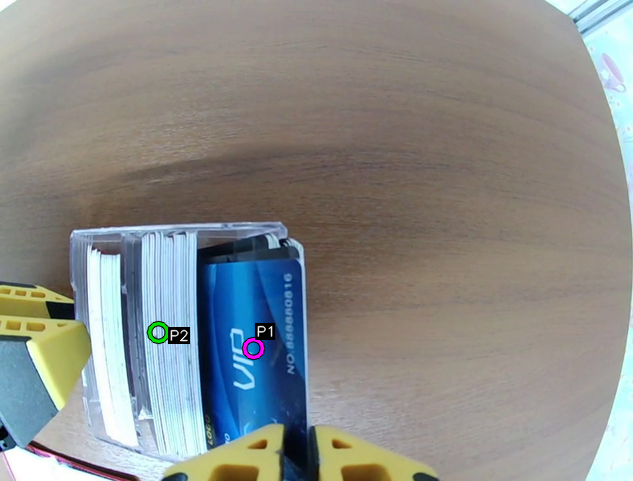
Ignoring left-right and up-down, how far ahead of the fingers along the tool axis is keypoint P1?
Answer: 1.9cm
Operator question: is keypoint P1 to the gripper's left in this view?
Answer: yes
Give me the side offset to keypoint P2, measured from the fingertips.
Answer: left by 6.0cm
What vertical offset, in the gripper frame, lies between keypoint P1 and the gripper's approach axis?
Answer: up by 1.5cm
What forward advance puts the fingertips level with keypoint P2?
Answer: 3.2cm
